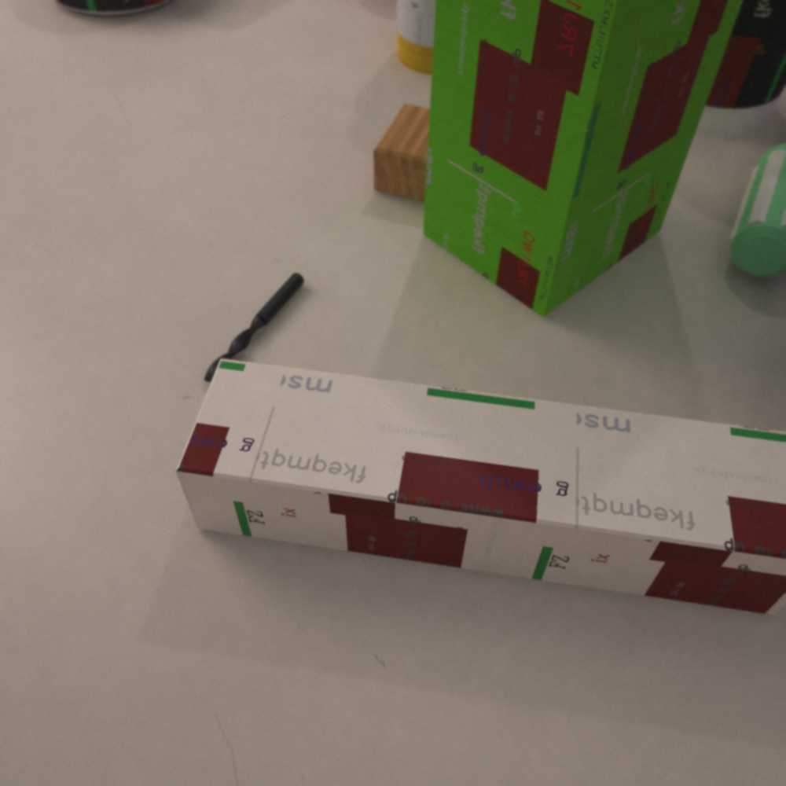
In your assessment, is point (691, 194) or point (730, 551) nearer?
point (730, 551)

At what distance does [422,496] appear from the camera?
20.6 cm

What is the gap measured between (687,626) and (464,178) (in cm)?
17.1

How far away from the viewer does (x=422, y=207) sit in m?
0.338

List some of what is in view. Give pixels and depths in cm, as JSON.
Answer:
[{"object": "box", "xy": [493, 484], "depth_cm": 20.9}]

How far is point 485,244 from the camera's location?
0.298 meters

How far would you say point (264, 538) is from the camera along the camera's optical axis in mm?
235

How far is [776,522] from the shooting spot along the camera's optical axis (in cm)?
20.2

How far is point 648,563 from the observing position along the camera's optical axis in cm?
21.0

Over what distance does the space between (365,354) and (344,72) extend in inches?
7.95

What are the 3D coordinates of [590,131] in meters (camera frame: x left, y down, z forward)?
(-0.060, -0.080, 0.234)

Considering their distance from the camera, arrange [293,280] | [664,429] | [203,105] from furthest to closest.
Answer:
[203,105] > [293,280] > [664,429]

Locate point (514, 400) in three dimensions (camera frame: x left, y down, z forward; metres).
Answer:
(-0.036, 0.002, 0.227)

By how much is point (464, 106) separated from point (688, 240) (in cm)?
12.2

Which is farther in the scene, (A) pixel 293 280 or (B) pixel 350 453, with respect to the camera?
(A) pixel 293 280

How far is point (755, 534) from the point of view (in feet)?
0.656

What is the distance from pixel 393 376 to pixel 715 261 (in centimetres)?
14.8

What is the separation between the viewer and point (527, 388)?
0.274m
